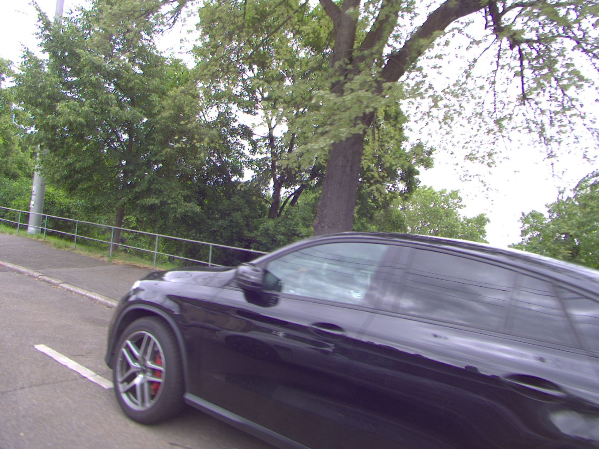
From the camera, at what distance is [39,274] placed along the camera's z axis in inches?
315

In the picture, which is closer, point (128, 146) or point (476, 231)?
point (128, 146)

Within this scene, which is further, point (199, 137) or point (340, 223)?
point (199, 137)

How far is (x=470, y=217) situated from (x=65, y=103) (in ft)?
150

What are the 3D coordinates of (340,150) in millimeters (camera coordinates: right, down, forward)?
(840, -1447, 7582)

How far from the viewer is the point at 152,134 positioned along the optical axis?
43.6 ft

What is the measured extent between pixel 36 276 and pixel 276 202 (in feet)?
37.4

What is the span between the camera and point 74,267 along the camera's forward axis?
916cm

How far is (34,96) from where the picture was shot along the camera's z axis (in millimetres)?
9824

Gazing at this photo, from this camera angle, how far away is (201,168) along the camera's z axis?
1568 cm

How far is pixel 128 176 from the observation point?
12312 mm

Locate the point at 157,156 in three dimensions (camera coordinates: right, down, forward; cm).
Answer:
(-407, -187, 1078)

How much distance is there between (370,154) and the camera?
8.44 metres

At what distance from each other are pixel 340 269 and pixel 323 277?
0.21m

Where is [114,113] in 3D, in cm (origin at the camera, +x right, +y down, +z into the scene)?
(-497, -287, 1012)

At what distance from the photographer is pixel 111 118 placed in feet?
33.7

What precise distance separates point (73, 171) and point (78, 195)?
1.93 metres

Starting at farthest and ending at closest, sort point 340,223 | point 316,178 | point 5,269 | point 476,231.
point 476,231
point 316,178
point 5,269
point 340,223

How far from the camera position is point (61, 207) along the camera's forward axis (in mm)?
18269

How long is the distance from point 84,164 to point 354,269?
9.17 metres

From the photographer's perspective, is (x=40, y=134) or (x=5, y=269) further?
(x=40, y=134)

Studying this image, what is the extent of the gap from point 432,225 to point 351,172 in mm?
39119

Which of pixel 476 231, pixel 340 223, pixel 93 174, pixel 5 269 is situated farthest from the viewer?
pixel 476 231
